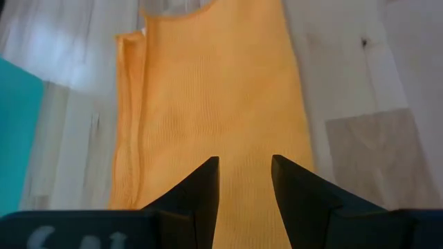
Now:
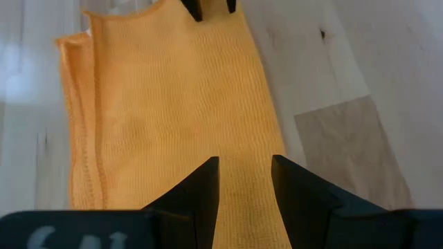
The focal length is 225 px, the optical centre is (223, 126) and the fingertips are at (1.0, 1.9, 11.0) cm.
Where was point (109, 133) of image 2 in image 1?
[151, 122]
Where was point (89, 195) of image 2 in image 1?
[129, 177]
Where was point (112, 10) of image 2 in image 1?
[165, 11]
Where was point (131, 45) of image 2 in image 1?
[178, 43]
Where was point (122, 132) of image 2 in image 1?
[162, 122]
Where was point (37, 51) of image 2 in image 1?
[99, 45]
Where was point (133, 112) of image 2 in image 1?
[173, 105]
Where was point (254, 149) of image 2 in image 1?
[282, 150]
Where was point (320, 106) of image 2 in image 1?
[354, 114]
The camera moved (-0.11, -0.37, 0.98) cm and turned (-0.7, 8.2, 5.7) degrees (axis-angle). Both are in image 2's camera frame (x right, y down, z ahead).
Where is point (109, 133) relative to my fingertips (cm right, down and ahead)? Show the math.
In image 1: (151, 122)
Lens distortion: small
Corrected for the turn = (151, 122) rotated by (0.7, -8.2, -5.7) degrees = (113, 128)
Shift in y = 128 − 133 = -5 px, too small to triangulate
Depth by eye ≈ 17.6 cm
Right of the camera = (x − centre x) × depth ÷ focal length = (109 − 223) × 17.6 ÷ 225 = -8.9 cm
Down from the camera = (y − centre y) × depth ÷ focal length = (133 − 126) × 17.6 ÷ 225 = 0.5 cm
Offset = (right, down, depth) − fingertips = (-8.9, 0.5, 17.6) − (1.0, 1.9, 11.0) = (-9.9, -1.4, 6.6) cm
Between the fingers? no
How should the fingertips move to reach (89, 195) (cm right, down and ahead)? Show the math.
In image 1: (129, 177)
Lens distortion: small
Corrected for the turn = (129, 177) rotated by (0.7, -8.2, -5.7) degrees = (95, 189)
Shift in x = 95 − 89 = 6 px, too small to triangulate
Depth by eye ≈ 16.9 cm
Right of the camera = (x − centre x) × depth ÷ focal length = (89 − 223) × 16.9 ÷ 225 = -10.1 cm
Down from the camera = (y − centre y) × depth ÷ focal length = (195 − 126) × 16.9 ÷ 225 = 5.2 cm
Offset = (right, down, depth) − fingertips = (-10.1, 5.2, 16.9) − (1.0, 1.9, 11.0) = (-11.1, 3.3, 5.9) cm
Between the fingers? no
